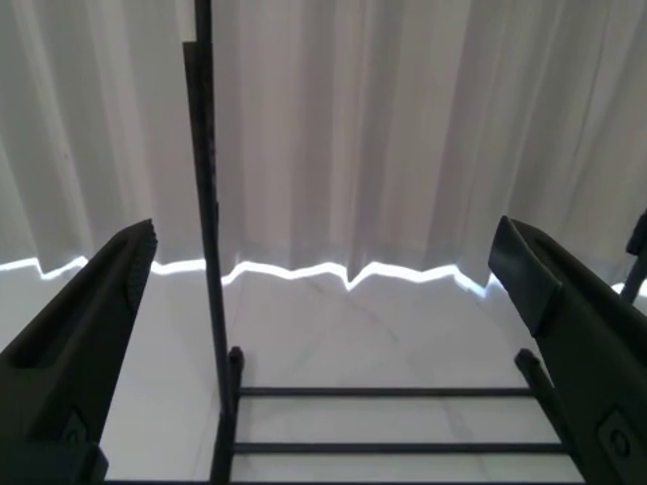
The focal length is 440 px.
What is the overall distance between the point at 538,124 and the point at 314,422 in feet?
3.04

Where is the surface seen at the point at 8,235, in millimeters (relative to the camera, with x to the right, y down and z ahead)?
(-963, -23, 1260)

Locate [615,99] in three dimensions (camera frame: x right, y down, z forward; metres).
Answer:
(0.739, -0.366, 1.169)

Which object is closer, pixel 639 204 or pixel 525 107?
pixel 525 107

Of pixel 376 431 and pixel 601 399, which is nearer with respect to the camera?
pixel 601 399

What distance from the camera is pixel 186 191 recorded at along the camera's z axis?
4.029 ft

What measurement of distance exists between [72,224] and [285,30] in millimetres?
836

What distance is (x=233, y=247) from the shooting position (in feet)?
4.35

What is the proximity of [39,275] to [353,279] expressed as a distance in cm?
96.6

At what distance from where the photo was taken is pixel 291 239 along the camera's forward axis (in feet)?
4.36

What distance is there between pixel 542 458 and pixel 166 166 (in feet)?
3.69

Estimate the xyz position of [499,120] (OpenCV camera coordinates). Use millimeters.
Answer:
(453, -316, 1172)

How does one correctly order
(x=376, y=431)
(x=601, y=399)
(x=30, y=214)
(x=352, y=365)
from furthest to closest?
(x=30, y=214) > (x=352, y=365) > (x=376, y=431) > (x=601, y=399)

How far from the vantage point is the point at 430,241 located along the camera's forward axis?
1349 millimetres

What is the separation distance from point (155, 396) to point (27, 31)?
3.021 feet

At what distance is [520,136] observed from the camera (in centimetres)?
118.2

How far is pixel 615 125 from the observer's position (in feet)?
3.96

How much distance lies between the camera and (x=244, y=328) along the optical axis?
1.17 meters

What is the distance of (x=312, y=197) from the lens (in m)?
1.27

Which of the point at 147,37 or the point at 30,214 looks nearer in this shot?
the point at 147,37

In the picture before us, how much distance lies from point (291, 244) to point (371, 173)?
12.56 inches

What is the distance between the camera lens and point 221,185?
122.4 cm

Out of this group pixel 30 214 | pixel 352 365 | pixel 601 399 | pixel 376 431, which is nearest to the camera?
pixel 601 399
